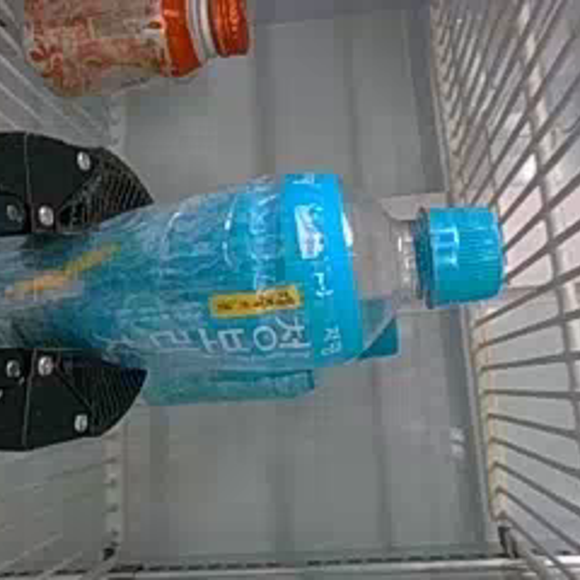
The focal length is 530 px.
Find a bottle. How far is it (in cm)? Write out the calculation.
Pixel: (107, 44)
Endpoints: (27, 48), (247, 48)
Size in the image = 247 − 27 = 220 px
Real size ≈ 12.8 cm
Depth = focal length × real size ÷ size in the image = 530 × 12.8 ÷ 220 = 30.8 cm
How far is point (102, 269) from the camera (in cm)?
14.0
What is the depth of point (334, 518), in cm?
39.9
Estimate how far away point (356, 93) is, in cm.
45.6
